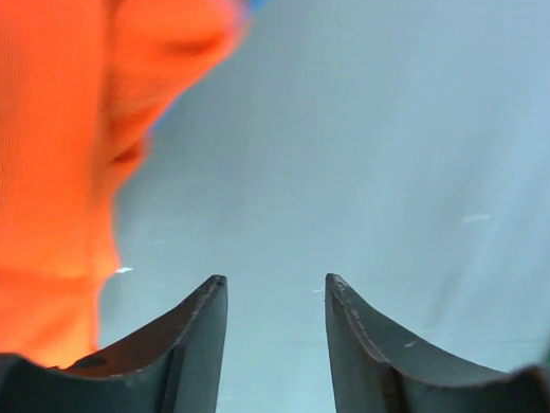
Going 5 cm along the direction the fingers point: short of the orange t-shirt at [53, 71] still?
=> No.
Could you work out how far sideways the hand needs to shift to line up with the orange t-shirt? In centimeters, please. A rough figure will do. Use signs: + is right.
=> -7
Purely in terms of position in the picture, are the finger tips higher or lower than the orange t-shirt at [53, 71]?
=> Lower.
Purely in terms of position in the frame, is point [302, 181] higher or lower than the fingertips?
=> Higher.
